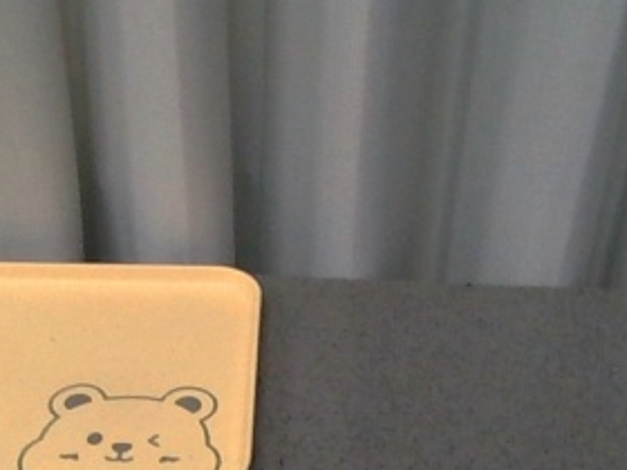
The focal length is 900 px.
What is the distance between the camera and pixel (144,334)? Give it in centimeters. I'd estimate 56.7 centimetres.
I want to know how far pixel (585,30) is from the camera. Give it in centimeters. Close to 57.6 centimetres.
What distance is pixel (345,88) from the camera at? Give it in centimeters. Maybe 59.6 centimetres.
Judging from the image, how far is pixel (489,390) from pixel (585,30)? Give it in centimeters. About 23.2 centimetres.
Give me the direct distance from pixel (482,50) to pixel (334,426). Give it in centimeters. Approximately 27.3 centimetres.
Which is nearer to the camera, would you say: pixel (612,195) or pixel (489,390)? Pixel (489,390) is closer to the camera.
